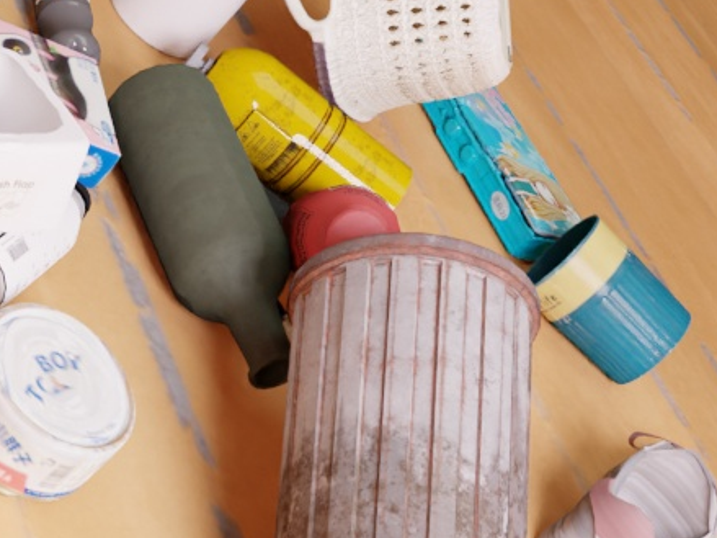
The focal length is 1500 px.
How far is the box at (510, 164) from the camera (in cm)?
125.7
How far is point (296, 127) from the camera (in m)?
0.963
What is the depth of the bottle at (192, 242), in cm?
86.0
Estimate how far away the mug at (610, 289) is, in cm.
115.3
